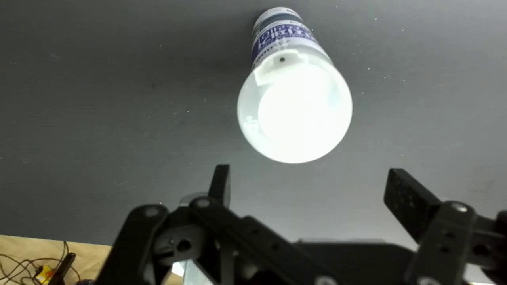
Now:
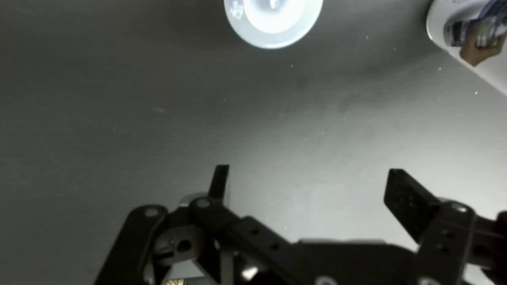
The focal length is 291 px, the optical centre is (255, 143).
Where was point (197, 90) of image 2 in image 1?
[85, 46]
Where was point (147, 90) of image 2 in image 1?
[44, 35]
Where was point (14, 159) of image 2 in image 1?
out of view
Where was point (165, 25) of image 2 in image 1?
out of view
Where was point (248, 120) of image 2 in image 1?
[127, 83]
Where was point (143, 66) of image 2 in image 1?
[43, 14]
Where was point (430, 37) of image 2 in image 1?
hidden
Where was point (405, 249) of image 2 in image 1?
on the gripper
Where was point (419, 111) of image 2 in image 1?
hidden
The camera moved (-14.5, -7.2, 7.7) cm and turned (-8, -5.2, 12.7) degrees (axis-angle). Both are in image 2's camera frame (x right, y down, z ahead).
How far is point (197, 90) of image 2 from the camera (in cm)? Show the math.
Same point in image 1: (85, 46)
Lens distortion: small
Corrected for the turn = (85, 46) rotated by (8, 5.2, -12.7) degrees = (90, 43)
Disparity in x = 90 - 197 = -107 px
Pixels from centre = 90 - 255 = -165 px
Depth = (focal length · move right - pixels from centre · move ahead) / disparity = (291 · (-14.5) - (-165) · 7.7) / (-107) = (-4219.5 - (-1270.5)) / (-107) = -2949 / (-107) = 27.6 cm
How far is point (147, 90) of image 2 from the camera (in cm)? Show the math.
Same point in image 1: (44, 35)
Lens distortion: small
Corrected for the turn = (44, 35) rotated by (8, 5.2, -12.7) degrees = (50, 42)
Disparity in x = 50 - 147 = -97 px
Pixels from centre = 50 - 255 = -205 px
Depth = (focal length · move right - pixels from centre · move ahead) / disparity = (291 · (-14.5) - (-205) · 7.7) / (-97) = (-4219.5 - (-1578.5)) / (-97) = -2641 / (-97) = 27.2 cm
